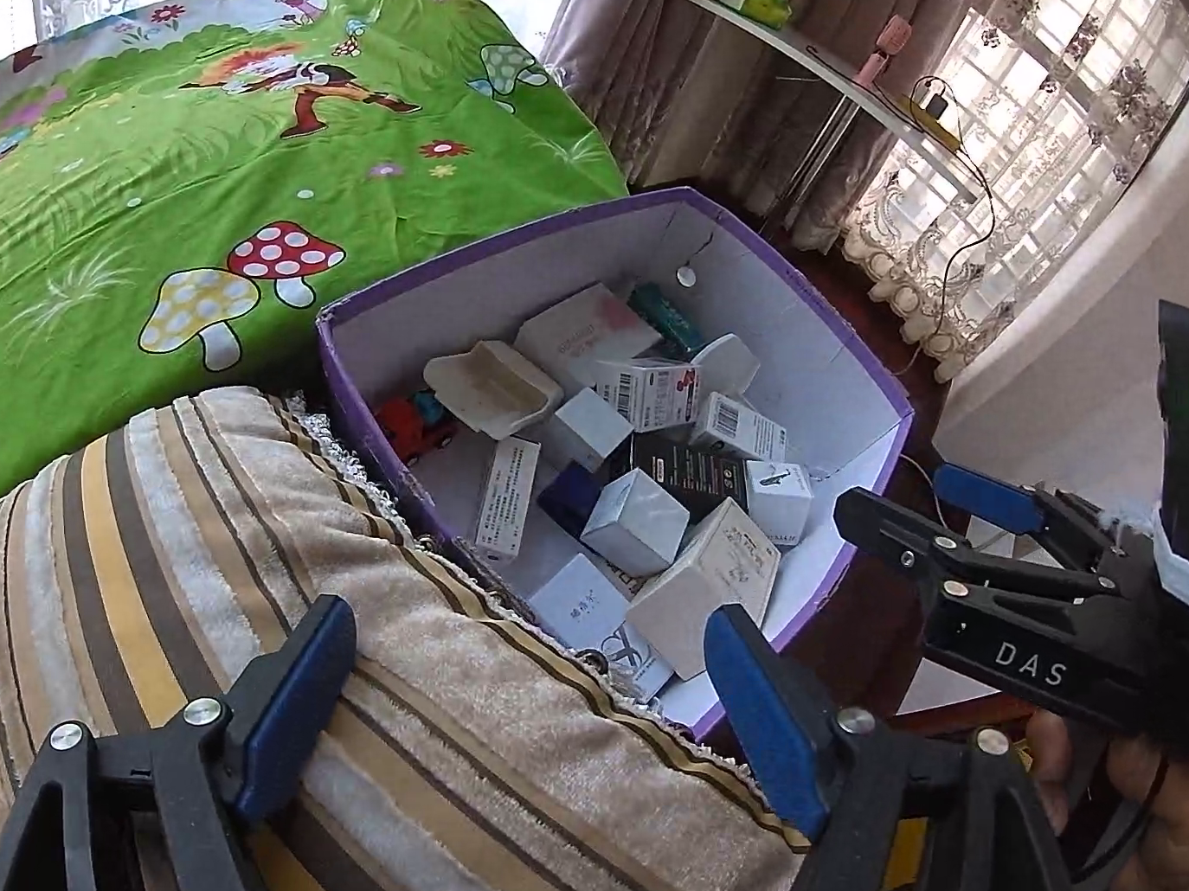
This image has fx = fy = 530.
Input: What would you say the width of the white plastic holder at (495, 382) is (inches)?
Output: 2.6 in
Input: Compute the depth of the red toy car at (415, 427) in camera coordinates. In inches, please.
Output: 11.8 in
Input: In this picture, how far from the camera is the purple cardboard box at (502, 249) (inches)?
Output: 10.9 in
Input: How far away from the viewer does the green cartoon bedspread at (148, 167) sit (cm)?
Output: 25.6 cm
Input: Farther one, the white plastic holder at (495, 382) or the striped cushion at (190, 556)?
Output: the white plastic holder
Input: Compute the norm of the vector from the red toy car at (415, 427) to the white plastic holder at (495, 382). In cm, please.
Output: 6.0 cm
